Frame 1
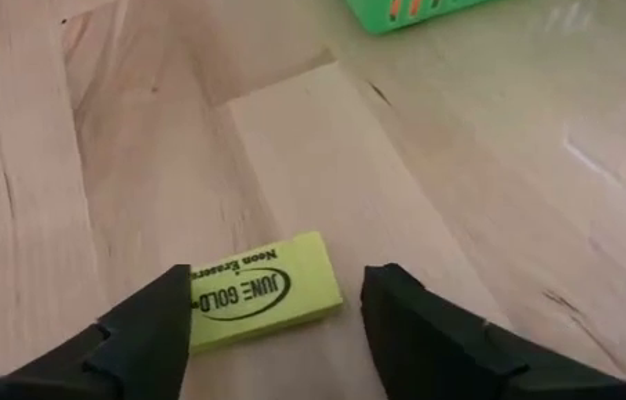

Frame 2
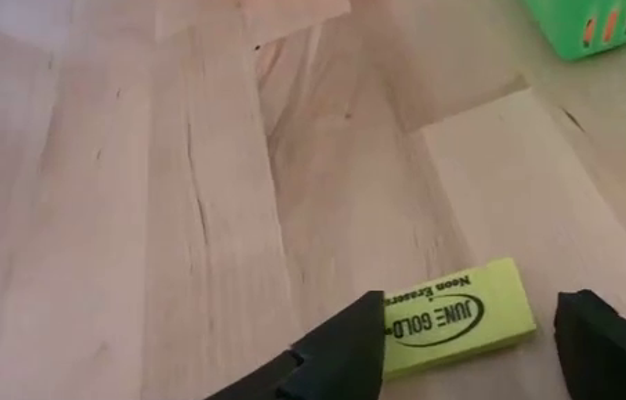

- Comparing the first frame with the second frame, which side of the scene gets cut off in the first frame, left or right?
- left
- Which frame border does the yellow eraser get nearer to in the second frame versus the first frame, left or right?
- right
